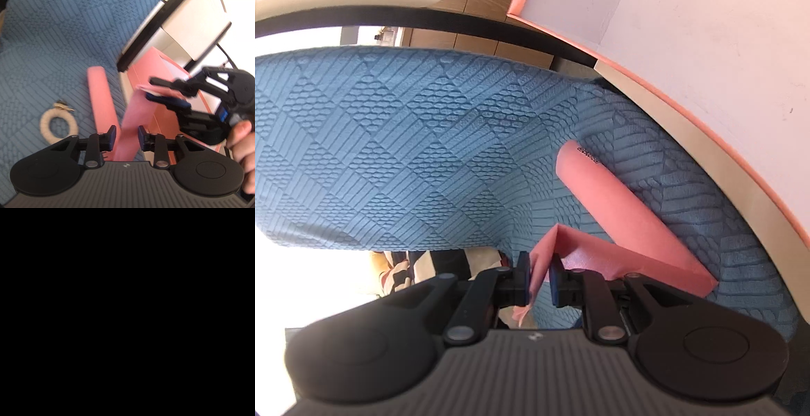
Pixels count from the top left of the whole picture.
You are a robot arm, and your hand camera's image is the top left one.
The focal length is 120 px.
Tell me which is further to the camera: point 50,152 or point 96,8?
point 96,8

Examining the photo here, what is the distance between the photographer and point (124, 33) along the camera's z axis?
26.8 cm

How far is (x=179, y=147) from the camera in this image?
7.7cm

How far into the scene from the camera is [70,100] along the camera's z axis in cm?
20.5

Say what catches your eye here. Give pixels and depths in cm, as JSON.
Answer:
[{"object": "pink strip", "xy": [101, 99], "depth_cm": 22.4}]

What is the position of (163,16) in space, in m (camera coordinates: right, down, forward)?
(0.101, -0.232, 0.260)

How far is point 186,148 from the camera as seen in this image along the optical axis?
0.071 meters

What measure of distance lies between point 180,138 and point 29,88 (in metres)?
0.235

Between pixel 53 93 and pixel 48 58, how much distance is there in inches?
3.69

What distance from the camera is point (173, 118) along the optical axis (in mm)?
244

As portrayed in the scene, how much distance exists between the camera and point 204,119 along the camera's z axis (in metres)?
0.125

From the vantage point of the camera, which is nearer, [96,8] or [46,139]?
[46,139]

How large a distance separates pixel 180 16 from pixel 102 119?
355mm

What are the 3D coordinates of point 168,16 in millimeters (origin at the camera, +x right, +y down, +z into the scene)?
(118, -238, 263)

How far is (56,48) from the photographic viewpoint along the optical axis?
0.229 meters

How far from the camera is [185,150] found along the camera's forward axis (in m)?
0.069

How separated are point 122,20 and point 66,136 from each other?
10.62 inches

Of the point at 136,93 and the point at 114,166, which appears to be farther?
the point at 136,93
